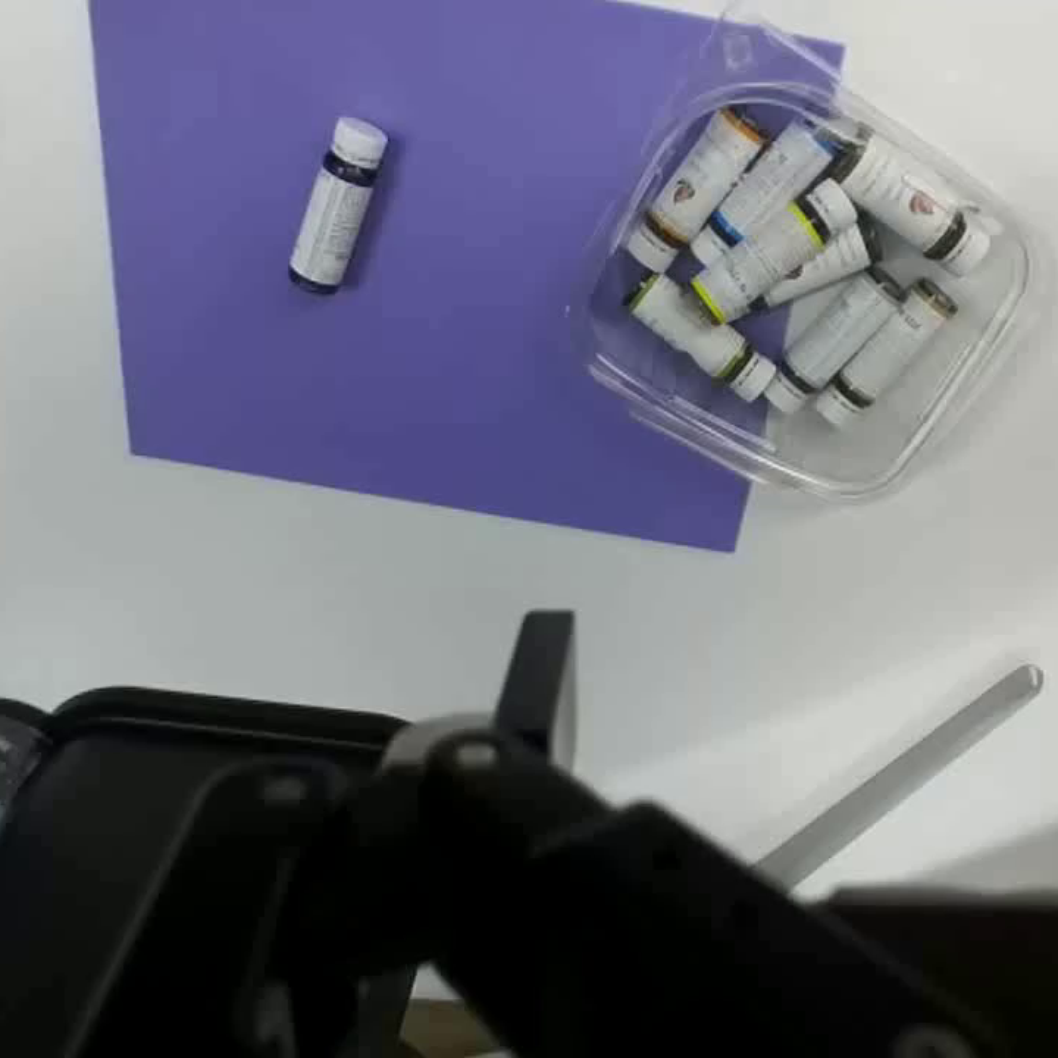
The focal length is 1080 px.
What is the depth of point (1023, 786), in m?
0.682
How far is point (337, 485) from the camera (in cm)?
58.5
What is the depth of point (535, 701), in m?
0.130
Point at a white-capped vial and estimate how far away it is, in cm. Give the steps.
Pixel: (902, 335)
Opposite edges: (826, 419), (941, 291)
Span in pixels = sqrt((941 - 826)^2 + (419 - 291)^2) = 172 px
Actual span: about 8.0 cm
Distance = focal length * actual span / span in pixels = 1080 * 8.0 / 172 = 50.2 cm
